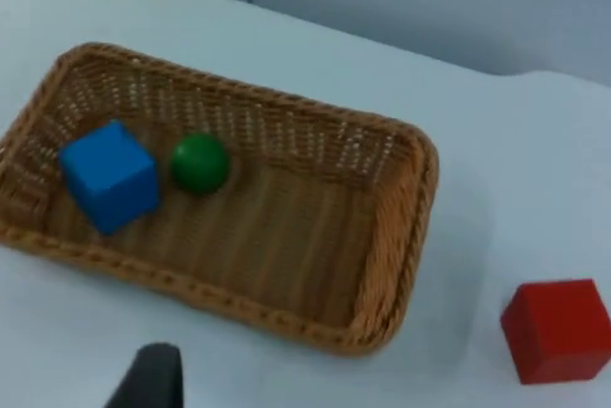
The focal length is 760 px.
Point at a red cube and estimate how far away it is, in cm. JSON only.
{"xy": [560, 332], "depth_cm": 46.2}
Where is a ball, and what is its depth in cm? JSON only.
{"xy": [201, 162], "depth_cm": 54.4}
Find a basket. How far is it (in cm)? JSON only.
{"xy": [185, 288], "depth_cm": 46.2}
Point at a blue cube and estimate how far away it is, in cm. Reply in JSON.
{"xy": [111, 176], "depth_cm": 51.0}
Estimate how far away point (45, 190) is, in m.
0.562
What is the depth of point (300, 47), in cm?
68.7
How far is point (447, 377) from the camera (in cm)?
49.4
